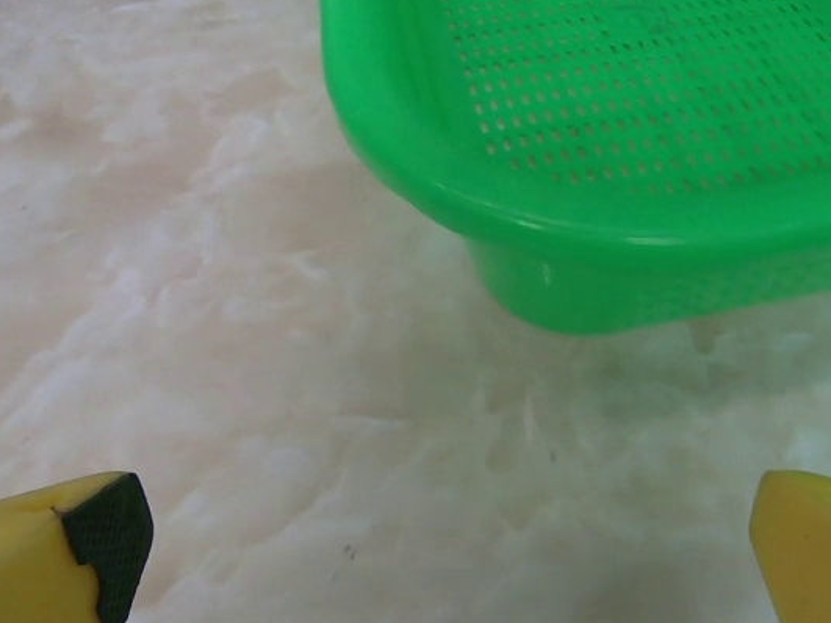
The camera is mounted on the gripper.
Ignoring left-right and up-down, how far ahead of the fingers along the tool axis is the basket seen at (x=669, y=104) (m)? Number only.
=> 0.188
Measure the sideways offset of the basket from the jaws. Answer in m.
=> right: 0.091
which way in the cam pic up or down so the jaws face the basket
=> up
